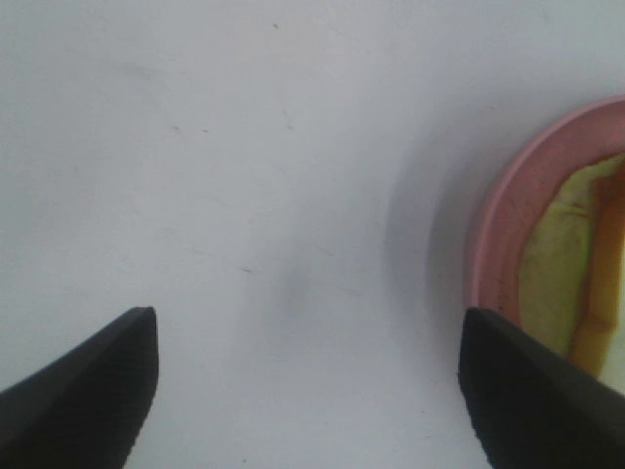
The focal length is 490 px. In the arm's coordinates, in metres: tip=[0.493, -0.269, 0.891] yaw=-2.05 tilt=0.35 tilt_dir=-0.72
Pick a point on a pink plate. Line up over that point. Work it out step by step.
Pink plate: at (589, 136)
Where the gripper would land: (282, 267)
Offset right in the image ≈ 0.166 m
Offset up in the image ≈ 0.074 m
Image right, in the arm's axes = (cos(yaw), sin(yaw)) = (cos(-2.05), sin(-2.05)) = (-0.461, -0.887)
Image up, in the arm's axes = (-sin(yaw), cos(yaw)) = (0.887, -0.461)
Move = offset right × image right + offset up × image up = 0.166 × (-0.461, -0.887) + 0.074 × (0.887, -0.461) = (-0.011, -0.181) m
Goal = tip + move = (0.493, -0.269) + (-0.011, -0.181) = (0.482, -0.450) m
Length of the move = √((-0.011)² + (-0.181)²) = 0.181 m
Lined up already (within 0.02 m)? 0.181 ≥ 0.02, so no
